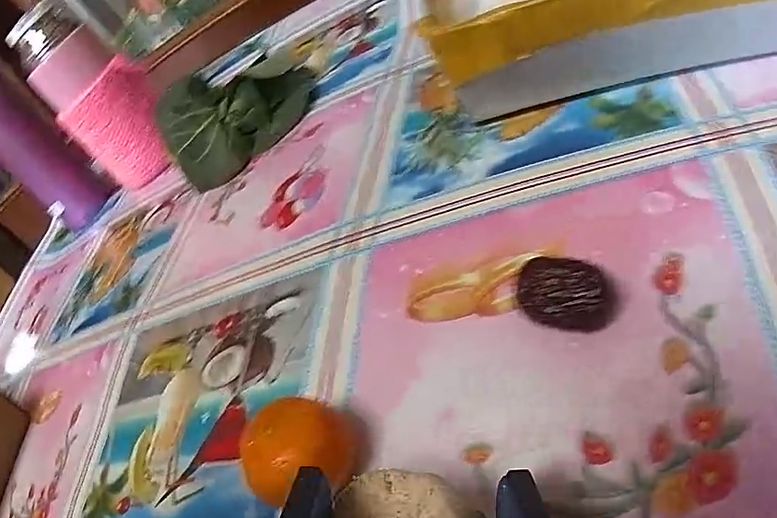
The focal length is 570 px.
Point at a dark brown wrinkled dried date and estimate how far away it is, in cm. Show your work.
Location: (563, 292)
Edge pixels: (516, 290), (615, 298)
Size in pixels = √((615 − 516)² + (298 − 290)²) = 99 px
Actual size ≈ 2.7 cm
Distance = focal length × actual size / size in pixels = 570 × 2.7 / 99 = 15.5 cm
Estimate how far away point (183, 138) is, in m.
0.333
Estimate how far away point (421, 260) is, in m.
0.199
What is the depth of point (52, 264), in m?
0.477
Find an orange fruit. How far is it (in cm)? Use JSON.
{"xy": [291, 433], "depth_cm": 14.9}
